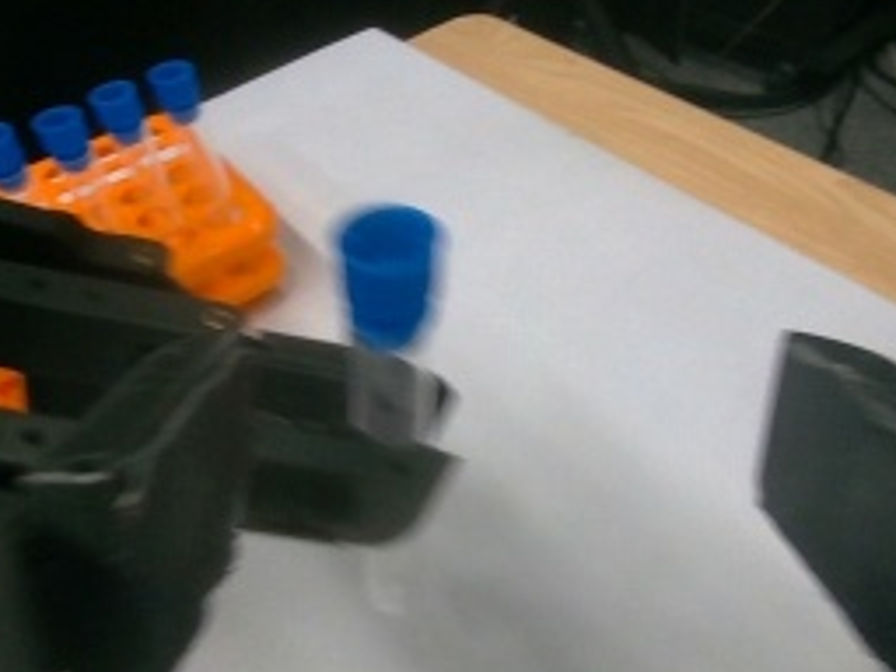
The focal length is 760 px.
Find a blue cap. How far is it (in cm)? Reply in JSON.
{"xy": [386, 239], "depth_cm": 11.4}
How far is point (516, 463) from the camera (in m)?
0.292
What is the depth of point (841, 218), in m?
0.400
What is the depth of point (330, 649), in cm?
25.1
